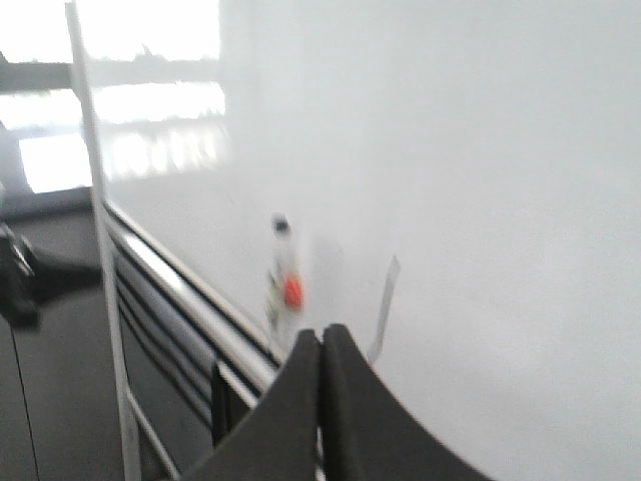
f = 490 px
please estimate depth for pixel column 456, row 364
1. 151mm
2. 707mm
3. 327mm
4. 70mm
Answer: 3
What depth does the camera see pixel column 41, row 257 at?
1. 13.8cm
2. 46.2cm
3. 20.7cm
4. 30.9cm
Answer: 2
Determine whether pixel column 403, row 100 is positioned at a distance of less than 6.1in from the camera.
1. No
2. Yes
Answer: 1
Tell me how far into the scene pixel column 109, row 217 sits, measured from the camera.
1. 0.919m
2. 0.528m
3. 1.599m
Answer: 1
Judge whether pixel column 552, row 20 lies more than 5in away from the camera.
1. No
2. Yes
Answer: 2
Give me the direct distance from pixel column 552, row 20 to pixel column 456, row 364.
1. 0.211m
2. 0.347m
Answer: 1
